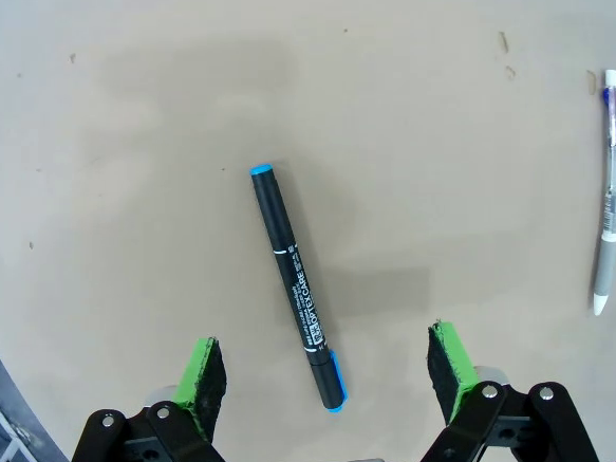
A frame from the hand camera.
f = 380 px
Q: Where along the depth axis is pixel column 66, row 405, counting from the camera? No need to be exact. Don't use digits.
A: twenty centimetres
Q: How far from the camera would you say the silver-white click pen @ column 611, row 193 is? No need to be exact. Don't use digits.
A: sixteen centimetres
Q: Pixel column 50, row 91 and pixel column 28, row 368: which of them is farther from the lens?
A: pixel column 28, row 368
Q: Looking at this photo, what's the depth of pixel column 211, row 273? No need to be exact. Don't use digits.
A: seventeen centimetres
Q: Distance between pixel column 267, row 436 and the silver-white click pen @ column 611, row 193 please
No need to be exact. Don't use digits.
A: twenty-four centimetres
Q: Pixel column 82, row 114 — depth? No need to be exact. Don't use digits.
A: fourteen centimetres
